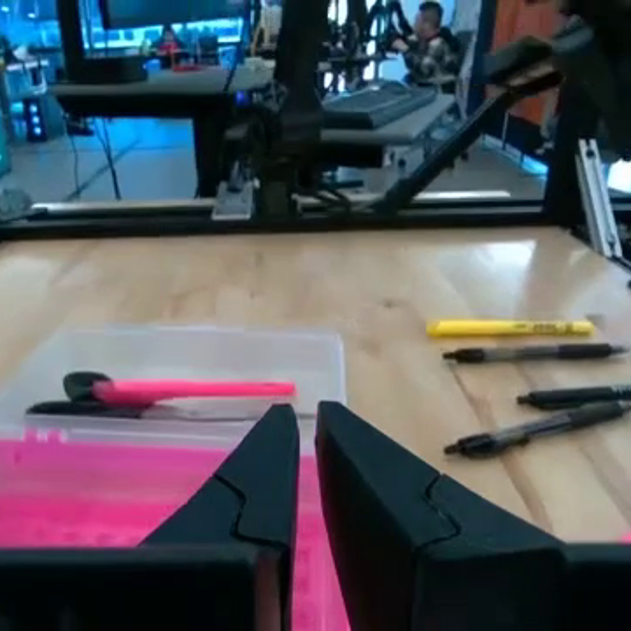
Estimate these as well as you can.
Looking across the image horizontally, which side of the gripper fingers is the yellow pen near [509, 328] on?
right
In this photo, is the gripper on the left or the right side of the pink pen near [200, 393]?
right
